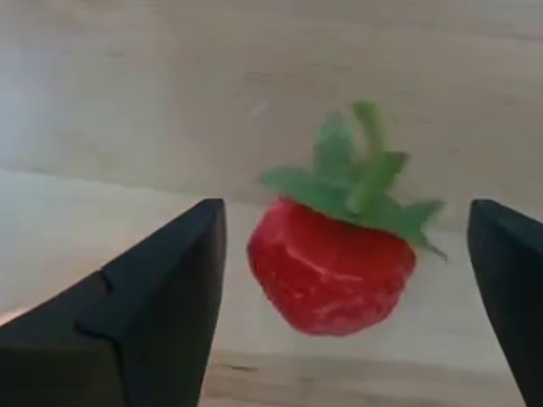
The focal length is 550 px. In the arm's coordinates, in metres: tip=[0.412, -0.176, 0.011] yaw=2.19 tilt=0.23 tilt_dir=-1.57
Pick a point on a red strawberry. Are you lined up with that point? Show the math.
Red strawberry: at (330, 269)
Where the gripper would land: (368, 200)
Gap right in the picture ~ -0.006 m
Gap up in the picture ~ -0.010 m
Picture right, in the arm's axes = (cos(yaw), sin(yaw)) = (cos(2.19), sin(2.19)) = (-0.580, 0.814)
Picture up, in the arm's axes = (-sin(yaw), cos(yaw)) = (-0.814, -0.580)
Move = gap right * picture right + gap up * picture up = -0.006 * (-0.580, 0.814) + (-0.010) * (-0.814, -0.580) = (0.012, 0.001) m
New position = tip + move = (0.412, -0.176) + (0.012, 0.001) = (0.424, -0.175) m
Length of the move = sqrt(0.012**2 + 0.001**2) = 0.012 m
Lined up (within 0.02 m)? 0.012 < 0.02, so yes
